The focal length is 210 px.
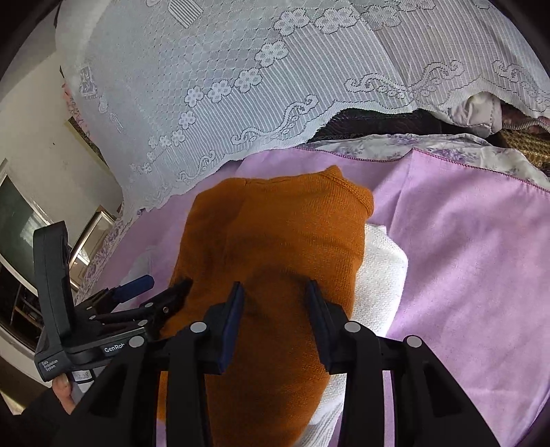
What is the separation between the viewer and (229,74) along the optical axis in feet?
0.89

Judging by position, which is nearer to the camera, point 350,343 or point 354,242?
point 350,343

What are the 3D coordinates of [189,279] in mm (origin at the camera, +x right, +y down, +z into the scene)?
(-68, 35, 152)

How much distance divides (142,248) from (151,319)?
16.43 inches

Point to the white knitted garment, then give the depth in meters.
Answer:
[382, 275], 0.139 meters

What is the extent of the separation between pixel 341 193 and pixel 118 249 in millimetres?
716

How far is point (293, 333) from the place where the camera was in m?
0.10

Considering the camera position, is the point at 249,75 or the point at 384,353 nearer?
the point at 384,353

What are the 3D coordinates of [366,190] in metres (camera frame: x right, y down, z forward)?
(0.065, -0.032, 0.141)

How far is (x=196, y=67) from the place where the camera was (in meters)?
0.27

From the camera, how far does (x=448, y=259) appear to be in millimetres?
132

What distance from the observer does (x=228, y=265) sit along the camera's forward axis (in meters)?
0.14

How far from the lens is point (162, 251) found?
350 millimetres

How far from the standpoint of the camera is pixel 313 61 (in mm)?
216

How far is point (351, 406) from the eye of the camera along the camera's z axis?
4.2 cm

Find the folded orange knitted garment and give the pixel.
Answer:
(275, 248)

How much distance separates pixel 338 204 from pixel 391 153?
0.16m

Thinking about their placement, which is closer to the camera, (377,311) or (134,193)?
(377,311)

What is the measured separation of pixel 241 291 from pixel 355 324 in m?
0.06
